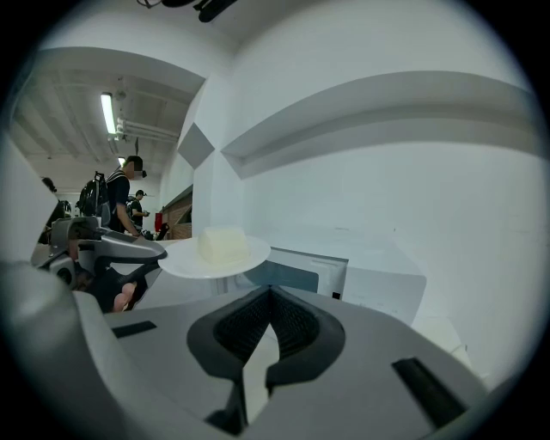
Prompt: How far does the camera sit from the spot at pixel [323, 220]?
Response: 47 centimeters

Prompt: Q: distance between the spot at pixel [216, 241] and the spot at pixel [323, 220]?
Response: 41 centimeters

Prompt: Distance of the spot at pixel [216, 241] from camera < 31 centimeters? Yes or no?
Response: yes

